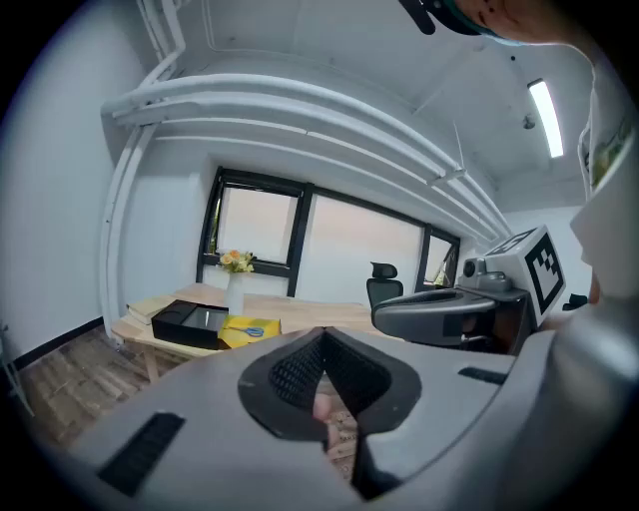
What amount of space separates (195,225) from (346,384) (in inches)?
59.41

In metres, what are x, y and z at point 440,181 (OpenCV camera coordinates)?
(1.152, -0.708, 1.136)

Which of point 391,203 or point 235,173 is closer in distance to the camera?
point 235,173

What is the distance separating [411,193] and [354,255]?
955 millimetres

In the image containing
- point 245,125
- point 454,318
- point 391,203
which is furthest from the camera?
point 391,203

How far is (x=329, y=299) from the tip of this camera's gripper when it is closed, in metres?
1.54

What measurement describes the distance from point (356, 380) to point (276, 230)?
156.8cm

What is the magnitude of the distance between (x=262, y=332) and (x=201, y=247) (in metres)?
1.13

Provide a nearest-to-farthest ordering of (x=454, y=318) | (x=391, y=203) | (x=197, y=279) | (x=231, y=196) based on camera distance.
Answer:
(x=454, y=318) → (x=197, y=279) → (x=231, y=196) → (x=391, y=203)

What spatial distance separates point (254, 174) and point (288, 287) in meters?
1.18

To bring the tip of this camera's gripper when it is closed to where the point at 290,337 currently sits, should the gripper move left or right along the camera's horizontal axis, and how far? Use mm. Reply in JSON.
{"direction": "left", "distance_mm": 27}

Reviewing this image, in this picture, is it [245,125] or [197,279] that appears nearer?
[245,125]

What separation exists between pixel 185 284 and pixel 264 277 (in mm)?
716

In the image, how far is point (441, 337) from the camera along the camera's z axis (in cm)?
9.3

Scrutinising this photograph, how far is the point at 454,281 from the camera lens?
2.10 metres

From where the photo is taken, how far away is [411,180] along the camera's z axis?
4.455 feet

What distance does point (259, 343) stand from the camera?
0.250ft

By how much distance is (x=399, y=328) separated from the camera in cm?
11.2

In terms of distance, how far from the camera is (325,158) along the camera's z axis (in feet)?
3.99

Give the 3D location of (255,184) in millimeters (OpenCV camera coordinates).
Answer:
(-641, -694, 1332)

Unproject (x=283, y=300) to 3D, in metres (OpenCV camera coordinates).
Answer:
(-0.276, 0.340, 1.064)

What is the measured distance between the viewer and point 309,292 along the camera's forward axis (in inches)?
60.01

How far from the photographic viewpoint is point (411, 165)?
3.603 ft

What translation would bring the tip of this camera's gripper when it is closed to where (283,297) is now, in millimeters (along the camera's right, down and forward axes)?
(-300, 283, 1018)

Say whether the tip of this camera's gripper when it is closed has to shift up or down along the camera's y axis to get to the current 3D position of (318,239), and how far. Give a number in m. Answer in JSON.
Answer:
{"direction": "up", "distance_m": 0.216}

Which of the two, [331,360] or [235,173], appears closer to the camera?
[331,360]

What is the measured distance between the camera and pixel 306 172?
1239mm
